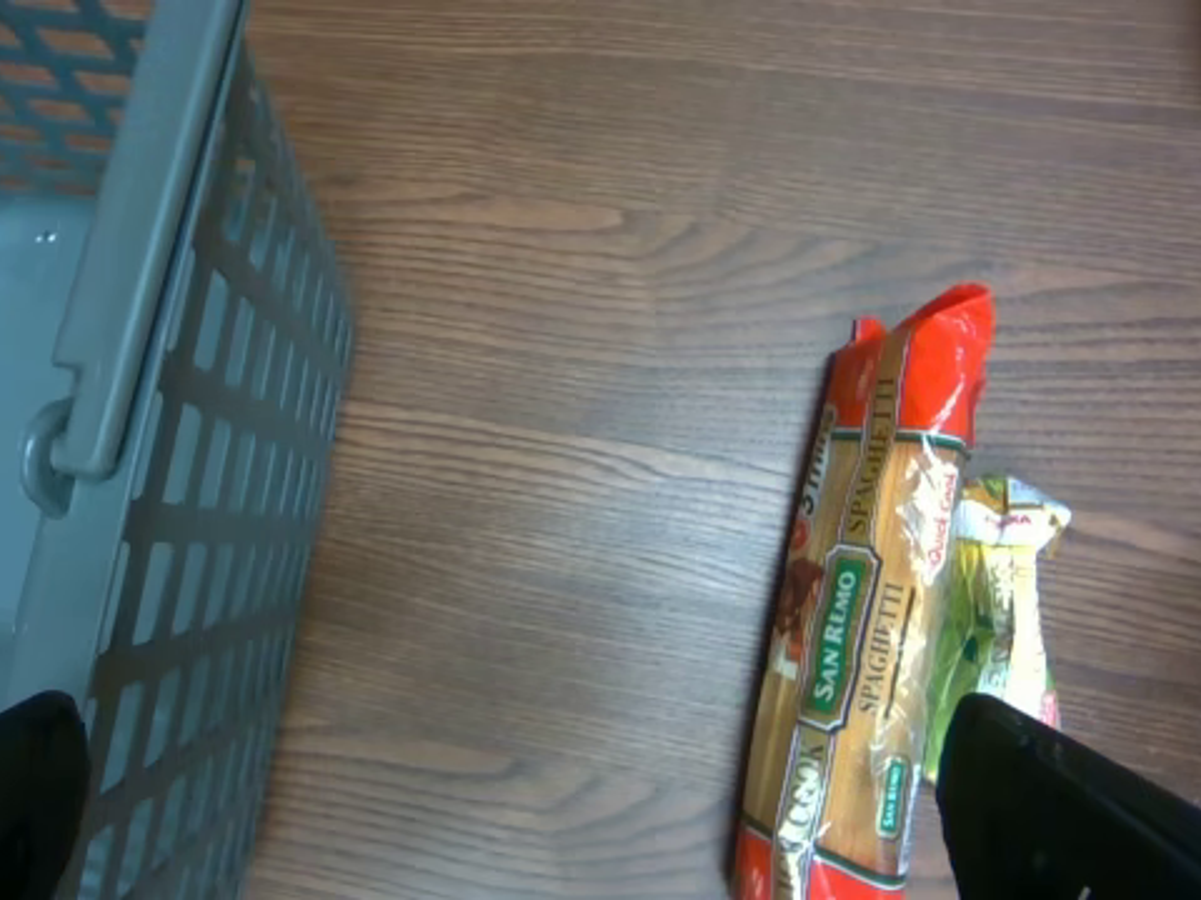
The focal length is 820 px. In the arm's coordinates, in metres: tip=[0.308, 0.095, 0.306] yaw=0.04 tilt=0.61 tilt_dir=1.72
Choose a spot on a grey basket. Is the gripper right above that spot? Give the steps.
Grey basket: at (26, 323)
Where the gripper would land: (543, 615)
Offset right in the picture ~ -0.284 m
Offset up in the picture ~ 0.152 m
Picture right, in the arm's axes = (cos(yaw), sin(yaw)) = (cos(0.04), sin(0.04)) = (0.999, 0.040)
Picture up, in the arm's axes = (-sin(yaw), cos(yaw)) = (-0.040, 0.999)
Move = offset right * picture right + offset up * picture up = -0.284 * (0.999, 0.040) + 0.152 * (-0.040, 0.999) = (-0.290, 0.140) m
New position = tip + move = (0.308, 0.095) + (-0.290, 0.140) = (0.018, 0.235) m
Distance to move = sqrt((-0.290)**2 + 0.140**2) = 0.322 m
Lined up (within 0.02 m)? 0.322 >= 0.02, so no
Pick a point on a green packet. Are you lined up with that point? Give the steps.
Green packet: at (1009, 521)
Where the gripper would land: (543, 615)
Offset right in the picture ~ 0.200 m
Offset up in the picture ~ 0.044 m
Picture right, in the arm's axes = (cos(yaw), sin(yaw)) = (cos(0.04), sin(0.04)) = (0.999, 0.040)
Picture up, in the arm's axes = (-sin(yaw), cos(yaw)) = (-0.040, 0.999)
Move = offset right * picture right + offset up * picture up = 0.200 * (0.999, 0.040) + 0.044 * (-0.040, 0.999) = (0.198, 0.052) m
New position = tip + move = (0.308, 0.095) + (0.198, 0.052) = (0.506, 0.147) m
Distance to move = sqrt(0.198**2 + 0.052**2) = 0.205 m
Lined up (within 0.02 m)? 0.205 >= 0.02, so no
